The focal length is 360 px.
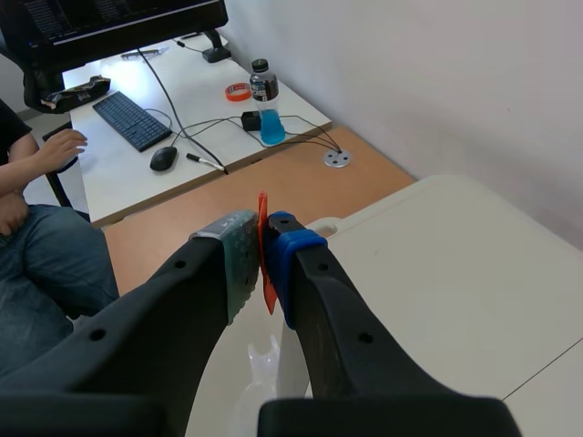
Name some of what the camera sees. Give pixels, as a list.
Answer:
- orange handle [270, 293]

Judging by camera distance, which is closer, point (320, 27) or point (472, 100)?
point (472, 100)

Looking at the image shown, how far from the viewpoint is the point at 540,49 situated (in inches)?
18.62

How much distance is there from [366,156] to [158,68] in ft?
3.227

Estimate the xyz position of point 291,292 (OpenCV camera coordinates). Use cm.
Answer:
(-0.2, 2.2, 10.5)

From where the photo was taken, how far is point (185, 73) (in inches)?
53.70

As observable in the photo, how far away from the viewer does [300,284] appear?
0.309 ft

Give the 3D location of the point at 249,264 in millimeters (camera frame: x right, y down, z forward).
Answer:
(-16, 16, 122)

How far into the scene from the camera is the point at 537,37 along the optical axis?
46.8cm

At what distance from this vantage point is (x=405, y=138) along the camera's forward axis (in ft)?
2.665

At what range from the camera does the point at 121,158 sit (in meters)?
1.023

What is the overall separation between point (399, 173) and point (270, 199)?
322mm

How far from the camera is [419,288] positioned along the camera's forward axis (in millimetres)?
414

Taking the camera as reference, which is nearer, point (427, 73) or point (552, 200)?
point (552, 200)

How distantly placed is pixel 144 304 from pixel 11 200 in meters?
1.244

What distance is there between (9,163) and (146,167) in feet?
1.352

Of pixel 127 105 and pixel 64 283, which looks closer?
pixel 64 283

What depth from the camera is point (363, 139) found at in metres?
0.973
